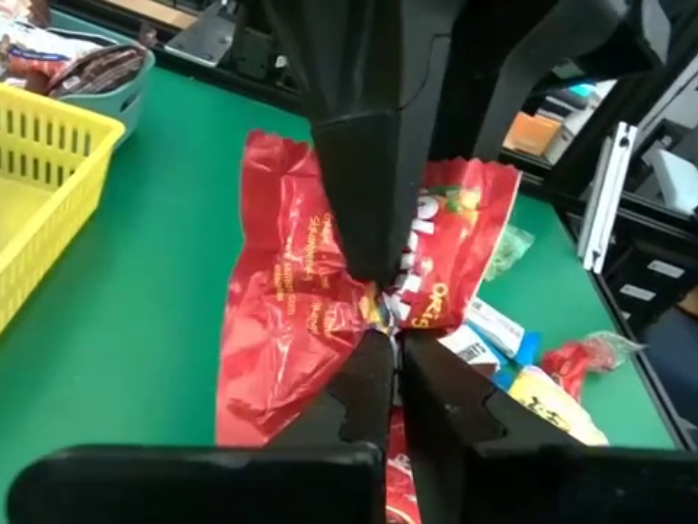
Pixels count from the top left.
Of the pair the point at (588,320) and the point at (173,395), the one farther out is the point at (588,320).
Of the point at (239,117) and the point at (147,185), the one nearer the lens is the point at (147,185).
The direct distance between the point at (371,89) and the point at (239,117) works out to 367mm.
